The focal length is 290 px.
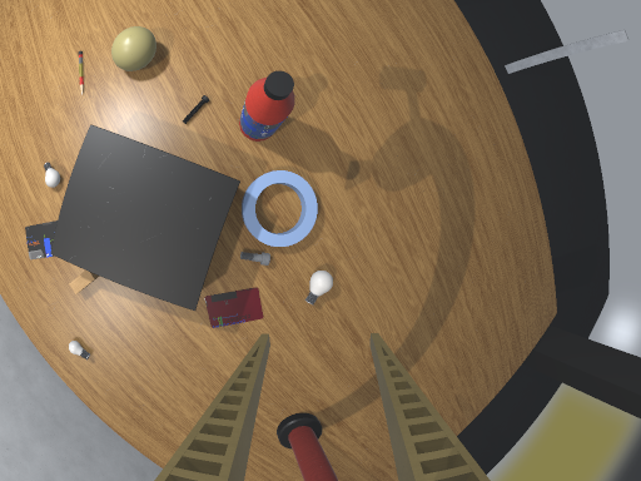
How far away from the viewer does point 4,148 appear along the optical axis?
262 mm

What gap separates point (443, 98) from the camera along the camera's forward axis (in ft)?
1.740

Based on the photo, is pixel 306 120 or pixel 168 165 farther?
pixel 306 120

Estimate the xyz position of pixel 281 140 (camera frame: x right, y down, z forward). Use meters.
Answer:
(-0.061, -0.153, 0.431)

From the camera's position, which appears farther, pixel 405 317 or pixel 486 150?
pixel 486 150

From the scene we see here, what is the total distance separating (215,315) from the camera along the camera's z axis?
426 mm

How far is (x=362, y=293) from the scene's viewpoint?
1.675 ft

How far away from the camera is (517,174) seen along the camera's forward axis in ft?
2.104

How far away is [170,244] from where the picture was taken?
0.316 metres

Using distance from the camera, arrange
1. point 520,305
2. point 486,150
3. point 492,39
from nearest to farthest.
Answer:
point 486,150 < point 520,305 < point 492,39

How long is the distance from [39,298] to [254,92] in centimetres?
46.8

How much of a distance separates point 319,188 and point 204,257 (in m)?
0.216

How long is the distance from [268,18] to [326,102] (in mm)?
187

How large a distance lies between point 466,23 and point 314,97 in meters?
0.512

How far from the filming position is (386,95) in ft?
1.587

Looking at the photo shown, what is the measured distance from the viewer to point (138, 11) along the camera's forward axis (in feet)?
1.033

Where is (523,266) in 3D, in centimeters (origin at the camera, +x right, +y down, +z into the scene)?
(57.8, 7.3, 69.1)
